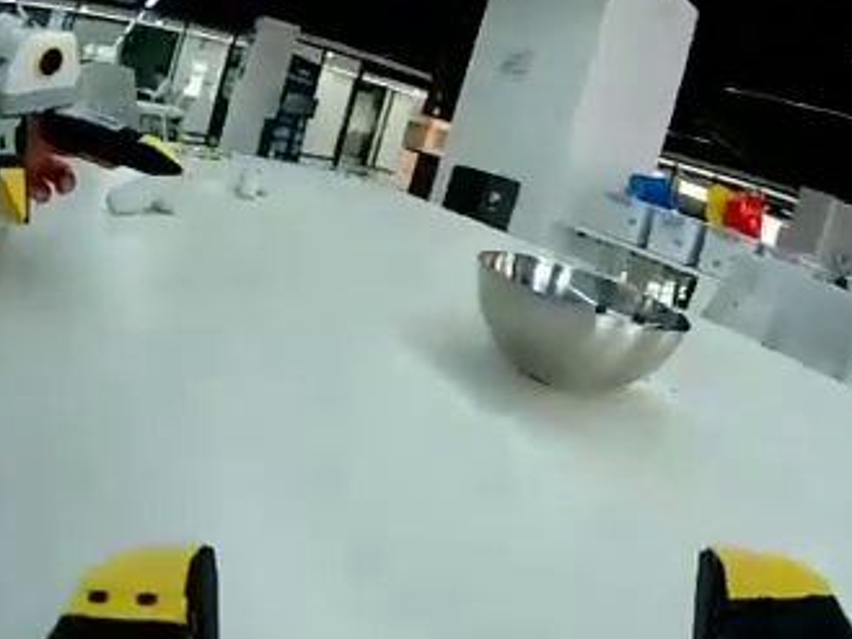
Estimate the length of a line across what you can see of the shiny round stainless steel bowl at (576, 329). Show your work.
True size: about 16.7 cm
Opposite edges: (479, 296), (664, 361)
Apparent size = sqrt((664 - 479)^2 + (361 - 296)^2) = 196 px
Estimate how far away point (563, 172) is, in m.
3.071
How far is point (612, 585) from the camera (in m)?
0.232
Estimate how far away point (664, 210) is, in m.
2.656
